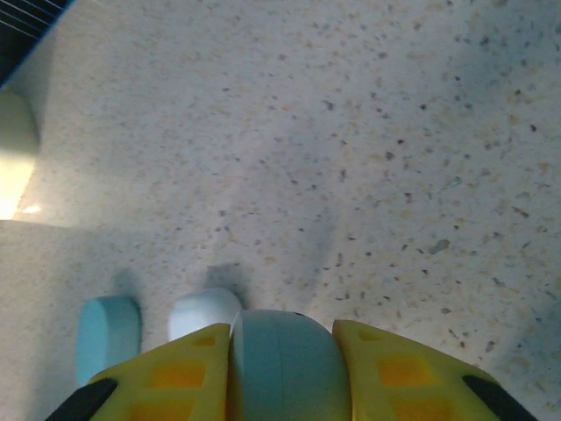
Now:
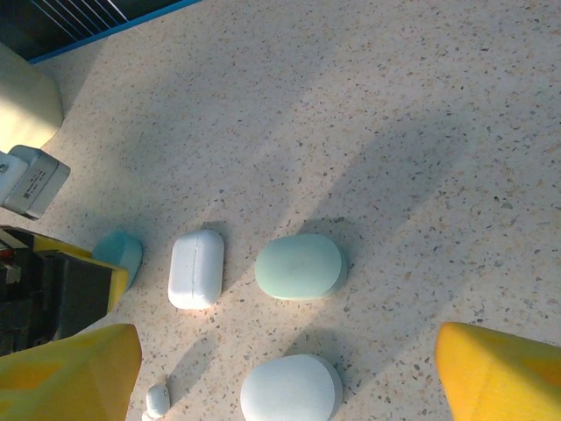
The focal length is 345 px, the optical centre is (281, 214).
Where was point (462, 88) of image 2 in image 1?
out of view
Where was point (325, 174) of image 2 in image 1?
[390, 155]
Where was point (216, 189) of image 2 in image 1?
[215, 211]
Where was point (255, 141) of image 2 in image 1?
[255, 119]
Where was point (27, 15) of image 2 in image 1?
out of view
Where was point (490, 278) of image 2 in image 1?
out of view
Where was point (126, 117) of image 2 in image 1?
[94, 124]
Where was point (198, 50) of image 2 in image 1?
out of view
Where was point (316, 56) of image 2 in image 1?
out of view
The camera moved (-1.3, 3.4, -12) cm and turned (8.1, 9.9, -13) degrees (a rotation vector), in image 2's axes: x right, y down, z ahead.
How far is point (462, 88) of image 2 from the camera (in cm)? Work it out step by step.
Same point in image 1: out of view, so can't triangulate
Depth ~ 23.7 cm
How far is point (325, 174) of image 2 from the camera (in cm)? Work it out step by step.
Same point in image 1: (390, 155)
Lens distortion: small
With the camera's turn undone = (390, 155) rotated by (-8.1, -9.9, 13) degrees = (331, 223)
Disparity in y = 223 - 174 = 49 px
Pixels from centre = 223 - 214 = 9 px
Depth = (focal length * move down - pixels from centre * move ahead) / disparity = (345 * 3.4 - 9 * (-12)) / 49 = (1173 - (-108)) / 49 = 1281 / 49 = 26.1 cm
